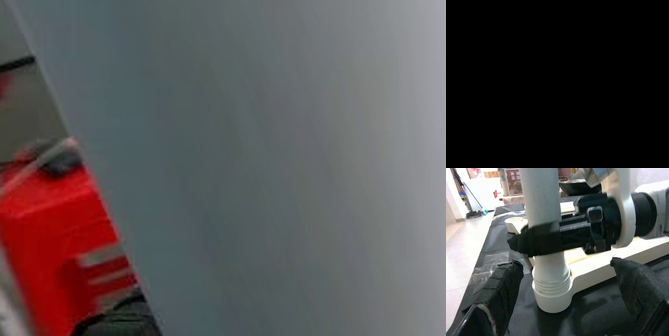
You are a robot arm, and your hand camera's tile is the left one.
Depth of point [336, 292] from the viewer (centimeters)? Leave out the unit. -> 5.3
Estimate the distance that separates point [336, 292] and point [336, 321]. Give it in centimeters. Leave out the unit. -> 0.3
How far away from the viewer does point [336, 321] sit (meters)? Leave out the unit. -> 0.053
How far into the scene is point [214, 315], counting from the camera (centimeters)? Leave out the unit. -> 5.8
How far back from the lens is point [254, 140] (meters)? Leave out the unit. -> 0.052
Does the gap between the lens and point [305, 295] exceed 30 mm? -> Yep.
